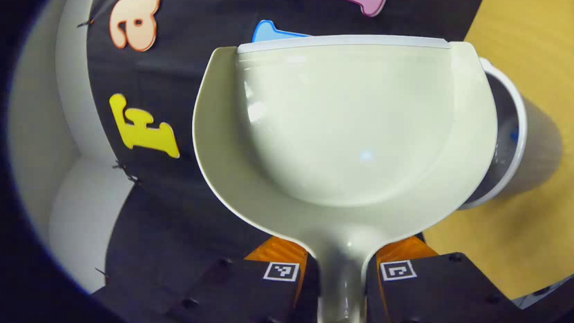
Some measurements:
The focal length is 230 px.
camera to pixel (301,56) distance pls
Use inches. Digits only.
4.9

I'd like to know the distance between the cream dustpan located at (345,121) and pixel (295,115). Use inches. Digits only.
1.2

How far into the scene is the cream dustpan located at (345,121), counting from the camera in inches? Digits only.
4.9

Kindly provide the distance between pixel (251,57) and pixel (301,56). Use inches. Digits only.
1.4

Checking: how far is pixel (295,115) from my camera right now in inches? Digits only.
5.2

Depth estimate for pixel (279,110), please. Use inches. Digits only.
5.3

